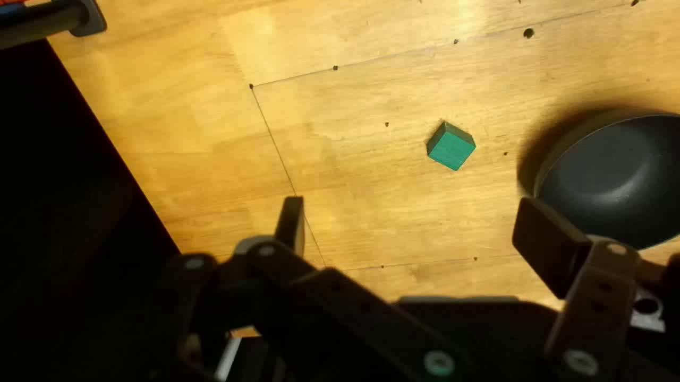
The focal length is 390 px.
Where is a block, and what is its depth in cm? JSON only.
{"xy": [451, 149], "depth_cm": 46.7}
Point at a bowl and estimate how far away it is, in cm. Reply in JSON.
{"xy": [611, 164], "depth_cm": 48.1}
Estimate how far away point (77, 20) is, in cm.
43.3
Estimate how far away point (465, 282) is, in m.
0.623
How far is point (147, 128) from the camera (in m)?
0.535
